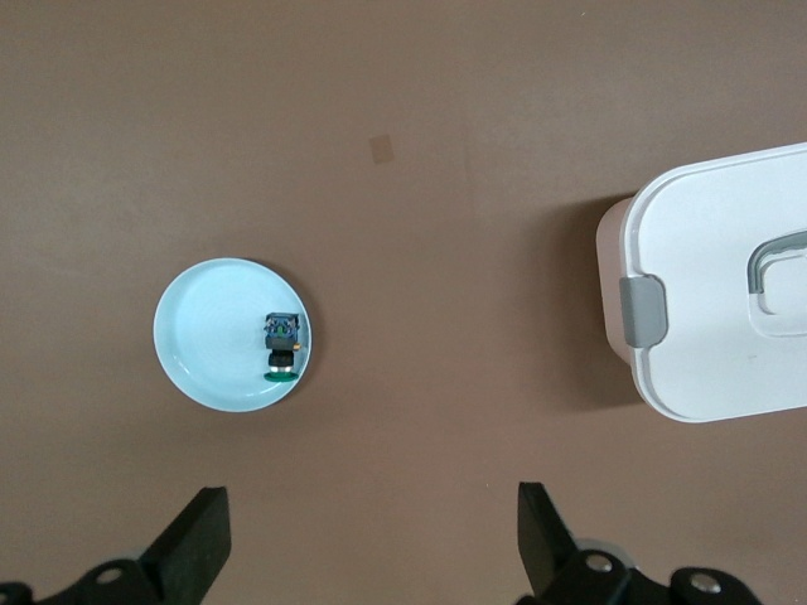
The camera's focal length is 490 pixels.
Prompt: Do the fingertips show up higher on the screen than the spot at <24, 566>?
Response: Yes

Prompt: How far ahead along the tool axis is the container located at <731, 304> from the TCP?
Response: 27.4 cm

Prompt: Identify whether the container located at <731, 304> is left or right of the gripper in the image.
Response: Right

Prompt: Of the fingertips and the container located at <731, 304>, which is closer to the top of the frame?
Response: The container located at <731, 304>

